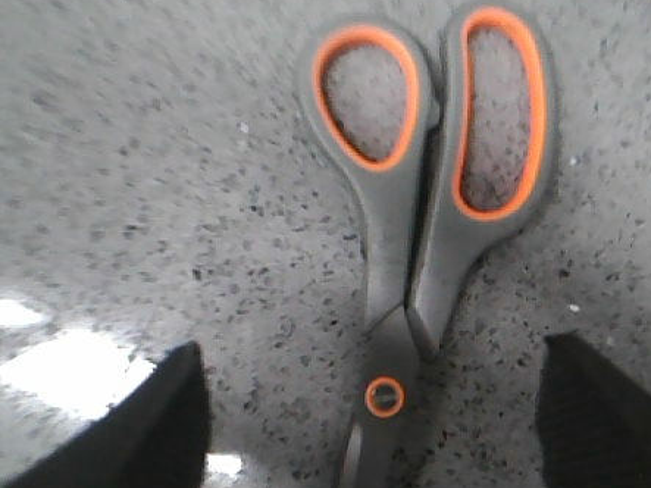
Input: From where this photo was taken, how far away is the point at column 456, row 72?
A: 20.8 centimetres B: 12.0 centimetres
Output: A: 20.8 centimetres
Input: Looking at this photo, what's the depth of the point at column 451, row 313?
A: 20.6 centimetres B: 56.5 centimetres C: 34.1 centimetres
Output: A: 20.6 centimetres
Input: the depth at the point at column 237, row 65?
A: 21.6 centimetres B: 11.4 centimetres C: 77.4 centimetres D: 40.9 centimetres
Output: A: 21.6 centimetres
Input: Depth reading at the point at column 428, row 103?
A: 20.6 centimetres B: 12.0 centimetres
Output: A: 20.6 centimetres
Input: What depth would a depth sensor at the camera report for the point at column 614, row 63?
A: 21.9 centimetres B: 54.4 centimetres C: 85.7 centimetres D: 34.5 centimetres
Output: A: 21.9 centimetres
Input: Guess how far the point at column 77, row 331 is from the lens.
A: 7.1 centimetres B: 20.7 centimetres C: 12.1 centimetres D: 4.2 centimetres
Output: B: 20.7 centimetres
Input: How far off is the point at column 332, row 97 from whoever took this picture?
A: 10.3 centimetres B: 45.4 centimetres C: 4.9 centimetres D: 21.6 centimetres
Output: D: 21.6 centimetres
